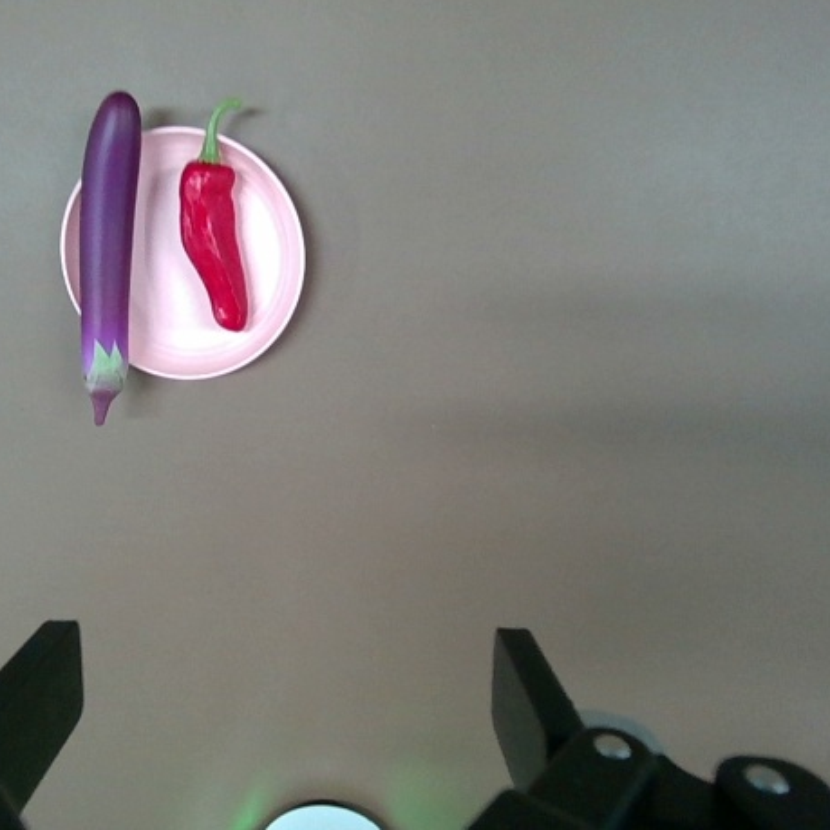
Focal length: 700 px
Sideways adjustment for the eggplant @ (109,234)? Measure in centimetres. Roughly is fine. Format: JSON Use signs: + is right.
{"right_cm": -16}
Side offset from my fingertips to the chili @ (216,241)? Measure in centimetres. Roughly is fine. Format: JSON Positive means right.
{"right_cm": -8}
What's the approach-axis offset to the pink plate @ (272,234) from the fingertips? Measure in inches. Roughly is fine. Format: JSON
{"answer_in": 16}
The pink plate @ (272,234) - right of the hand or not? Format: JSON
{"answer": false}
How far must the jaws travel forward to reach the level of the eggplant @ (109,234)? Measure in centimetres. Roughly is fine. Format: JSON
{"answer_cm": 37}
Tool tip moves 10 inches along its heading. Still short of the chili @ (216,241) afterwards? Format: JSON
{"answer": true}
